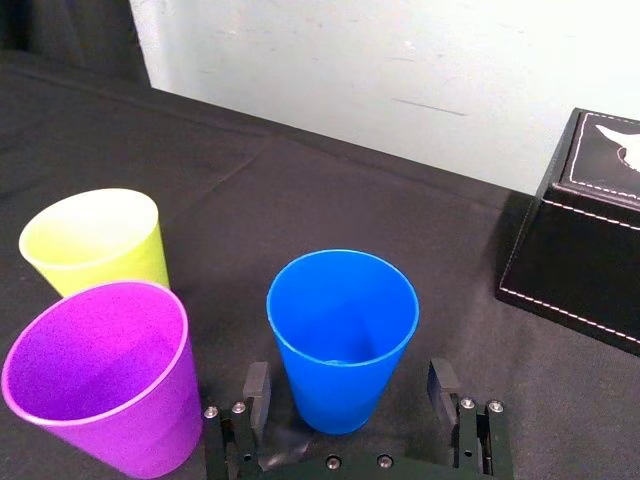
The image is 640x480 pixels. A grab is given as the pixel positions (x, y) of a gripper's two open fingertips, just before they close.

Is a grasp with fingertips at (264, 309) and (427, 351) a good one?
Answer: Yes

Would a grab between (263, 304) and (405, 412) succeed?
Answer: Yes

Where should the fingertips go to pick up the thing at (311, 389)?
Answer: [[249, 332], [430, 349]]

